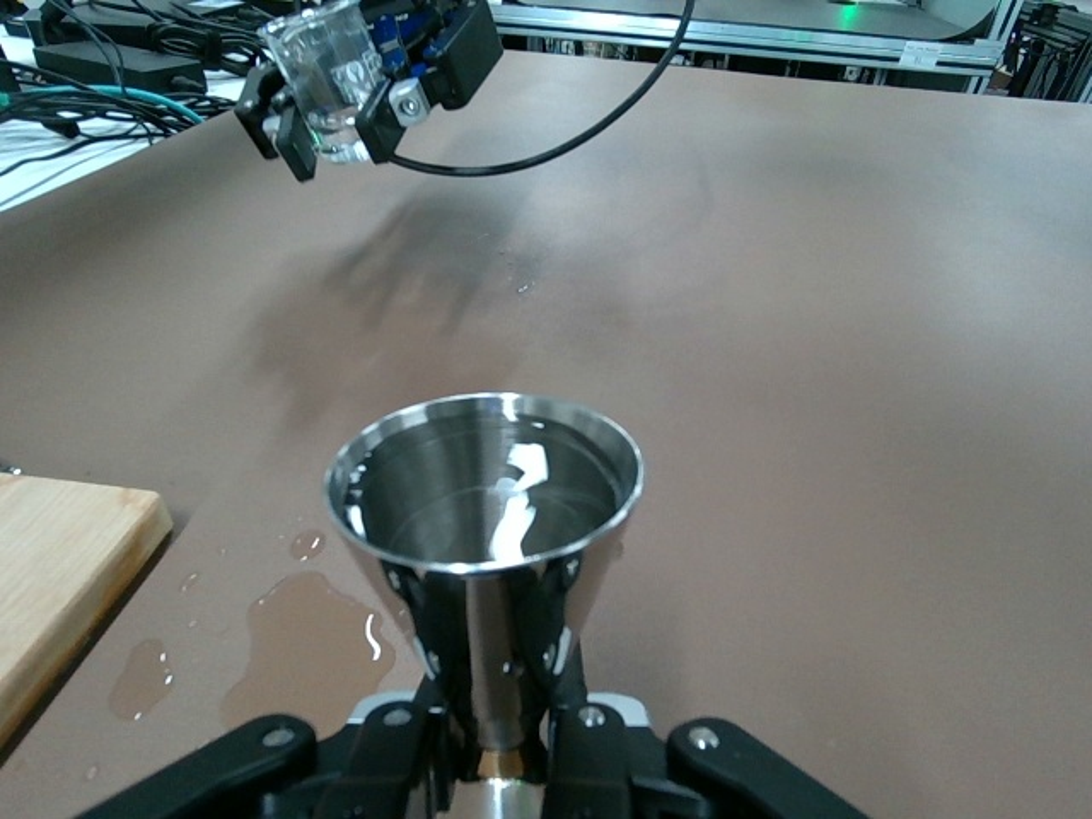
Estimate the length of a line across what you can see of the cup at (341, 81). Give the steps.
Physical span ≈ 4.4 cm
Edge pixels: (295, 101), (382, 64)
Span in pixels = √((382 − 295)² + (101 − 64)²) = 95 px
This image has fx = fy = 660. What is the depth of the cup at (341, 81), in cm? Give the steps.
Depth = focal length × physical span ÷ span in pixels = 660 × 4.4 ÷ 95 = 30.6 cm
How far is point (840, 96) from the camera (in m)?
0.937
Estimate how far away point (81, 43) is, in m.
0.785
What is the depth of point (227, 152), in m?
0.611
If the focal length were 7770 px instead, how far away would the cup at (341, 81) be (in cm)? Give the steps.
Depth = focal length × physical span ÷ span in pixels = 7770 × 4.4 ÷ 95 = 359.9 cm
